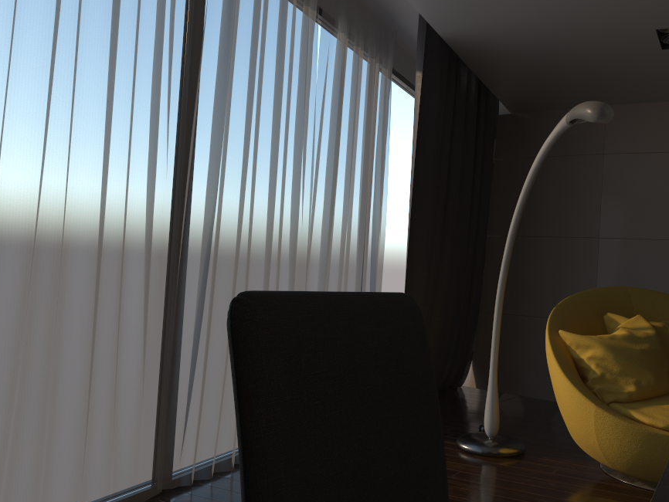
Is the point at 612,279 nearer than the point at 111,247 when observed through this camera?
No

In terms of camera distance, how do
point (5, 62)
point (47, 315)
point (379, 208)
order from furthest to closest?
point (379, 208), point (47, 315), point (5, 62)

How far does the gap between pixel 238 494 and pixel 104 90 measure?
1.72 metres

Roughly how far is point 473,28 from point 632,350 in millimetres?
2103

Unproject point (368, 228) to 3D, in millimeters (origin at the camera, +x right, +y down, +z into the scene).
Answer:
(229, -153, 4582)

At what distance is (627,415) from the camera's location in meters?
3.12

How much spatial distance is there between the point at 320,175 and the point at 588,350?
1.81 metres

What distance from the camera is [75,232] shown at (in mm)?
2487

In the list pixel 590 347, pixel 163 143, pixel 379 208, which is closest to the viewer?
pixel 163 143

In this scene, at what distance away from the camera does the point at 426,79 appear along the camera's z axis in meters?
4.52

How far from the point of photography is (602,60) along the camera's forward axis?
4361mm

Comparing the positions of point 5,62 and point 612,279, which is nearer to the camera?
point 5,62

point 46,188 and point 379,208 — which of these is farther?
point 379,208

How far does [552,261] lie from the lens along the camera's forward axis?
5622 mm

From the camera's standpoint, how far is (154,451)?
286 cm

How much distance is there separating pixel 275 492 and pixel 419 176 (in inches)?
158

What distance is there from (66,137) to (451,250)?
3198mm

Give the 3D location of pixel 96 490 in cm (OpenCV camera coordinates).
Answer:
(-86, 87, 259)

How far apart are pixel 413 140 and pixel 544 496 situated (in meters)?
2.27

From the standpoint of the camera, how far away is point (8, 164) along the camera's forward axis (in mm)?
2262

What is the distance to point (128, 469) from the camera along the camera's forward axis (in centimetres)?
272

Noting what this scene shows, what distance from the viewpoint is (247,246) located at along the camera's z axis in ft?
11.0

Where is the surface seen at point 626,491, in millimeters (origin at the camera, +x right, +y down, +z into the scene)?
(1414, 1175, 3148)
